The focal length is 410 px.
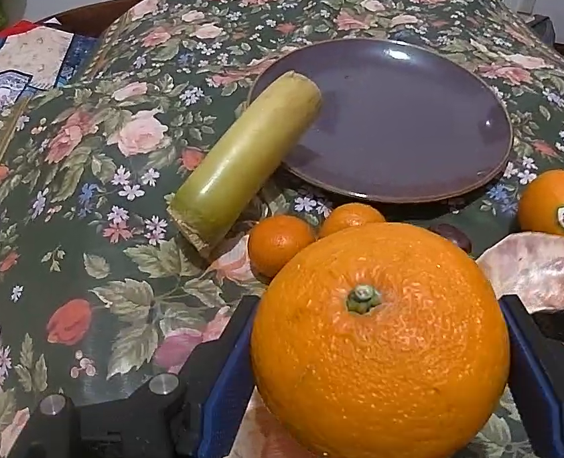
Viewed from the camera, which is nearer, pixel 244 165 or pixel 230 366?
pixel 230 366

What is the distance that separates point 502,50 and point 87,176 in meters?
0.46

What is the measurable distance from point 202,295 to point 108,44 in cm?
51.5

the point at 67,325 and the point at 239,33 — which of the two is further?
the point at 239,33

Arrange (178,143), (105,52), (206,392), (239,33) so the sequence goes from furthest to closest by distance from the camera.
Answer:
(105,52), (239,33), (178,143), (206,392)

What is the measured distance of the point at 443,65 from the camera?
1.038 feet

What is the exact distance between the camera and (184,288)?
0.661 ft

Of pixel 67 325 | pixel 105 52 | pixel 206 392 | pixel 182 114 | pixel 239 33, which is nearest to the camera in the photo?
pixel 206 392

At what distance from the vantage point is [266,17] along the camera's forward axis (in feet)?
1.61

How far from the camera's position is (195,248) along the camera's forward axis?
222 mm

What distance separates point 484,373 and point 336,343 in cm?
3.4

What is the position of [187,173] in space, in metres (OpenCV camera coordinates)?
(-0.061, -0.034, 0.259)

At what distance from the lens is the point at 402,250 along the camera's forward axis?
97 mm

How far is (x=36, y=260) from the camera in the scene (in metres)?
0.21

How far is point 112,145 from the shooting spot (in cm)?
26.6

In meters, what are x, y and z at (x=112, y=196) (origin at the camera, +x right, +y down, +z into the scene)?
(-0.105, -0.017, 0.237)

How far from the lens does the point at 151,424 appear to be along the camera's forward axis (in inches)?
2.76

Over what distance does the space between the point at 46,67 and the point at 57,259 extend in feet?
2.45

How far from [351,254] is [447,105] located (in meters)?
0.25

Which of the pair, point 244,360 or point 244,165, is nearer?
point 244,360

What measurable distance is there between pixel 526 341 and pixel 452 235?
131 mm

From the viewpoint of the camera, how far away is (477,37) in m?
0.43

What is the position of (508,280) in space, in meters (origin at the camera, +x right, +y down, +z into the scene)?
(0.097, 0.024, 0.160)
